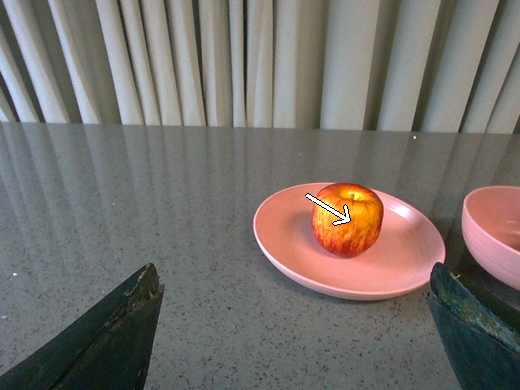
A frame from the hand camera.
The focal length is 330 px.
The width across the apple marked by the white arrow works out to 7cm.
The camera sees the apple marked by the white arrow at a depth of 30cm.
